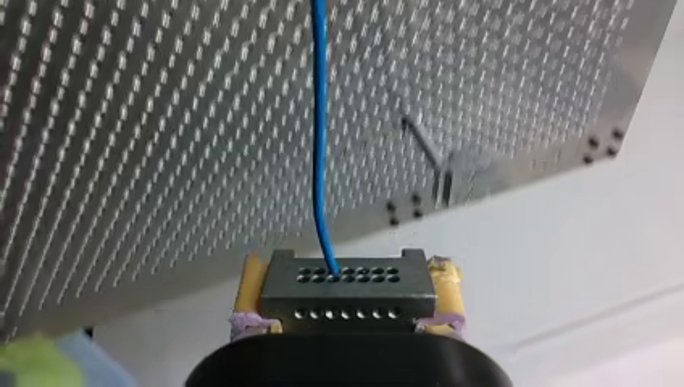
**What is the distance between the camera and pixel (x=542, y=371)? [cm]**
104.3

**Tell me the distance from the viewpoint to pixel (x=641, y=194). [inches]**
27.1

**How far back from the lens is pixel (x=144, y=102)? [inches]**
14.2

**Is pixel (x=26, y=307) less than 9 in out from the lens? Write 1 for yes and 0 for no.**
0

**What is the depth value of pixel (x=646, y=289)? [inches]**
37.7

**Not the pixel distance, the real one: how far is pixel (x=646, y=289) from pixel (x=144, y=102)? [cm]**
98.1

